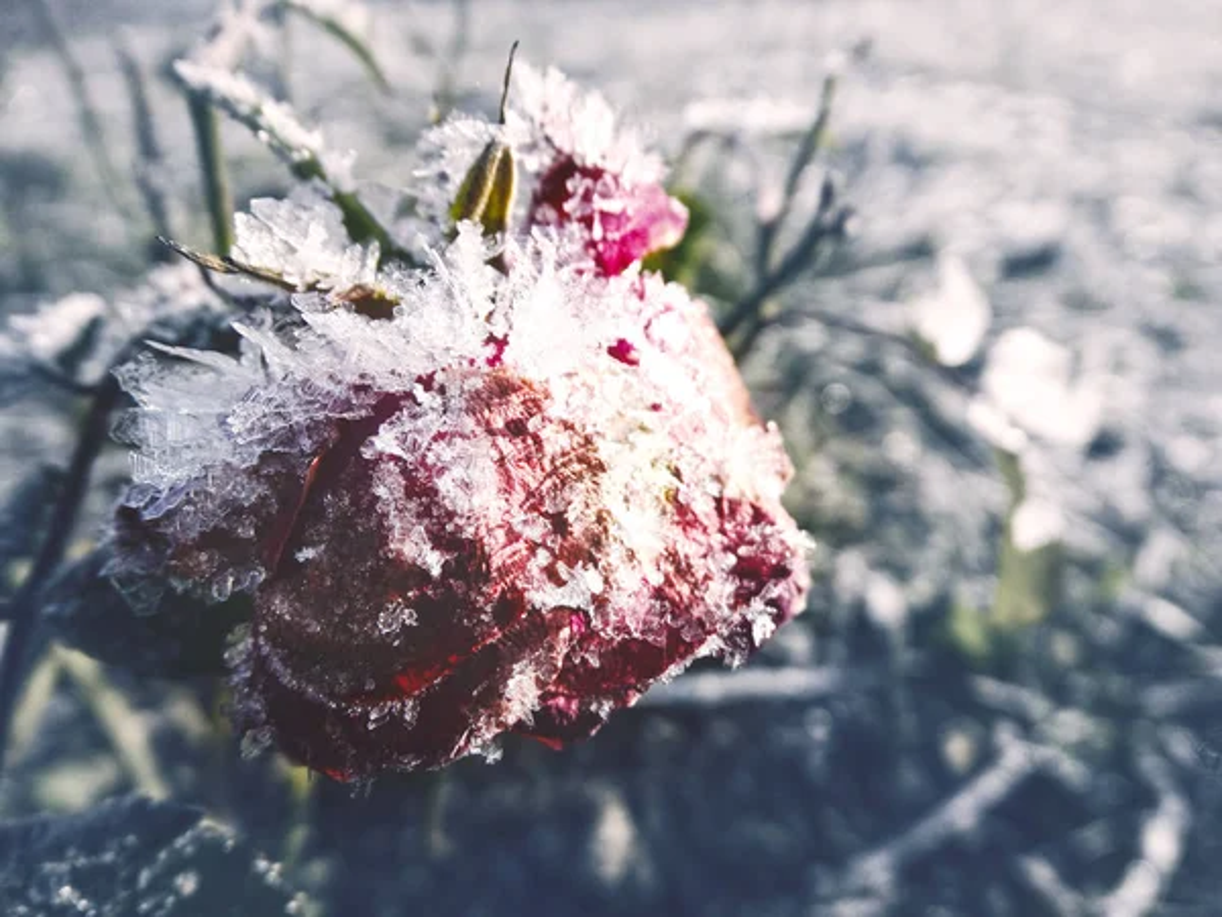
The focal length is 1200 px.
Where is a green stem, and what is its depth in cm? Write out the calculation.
Pixel: (212, 172)
Opposite edges: (198, 92), (227, 253)
Apparent span = √((227 − 198)² + (253 − 92)²) = 164 px
True span ≈ 1.8 cm
Distance from the camera = focal length × true span / apparent span = 1200 × 1.8 / 164 = 13.2 cm
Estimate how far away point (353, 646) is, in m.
0.074
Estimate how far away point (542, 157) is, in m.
0.088
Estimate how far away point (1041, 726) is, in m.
0.146
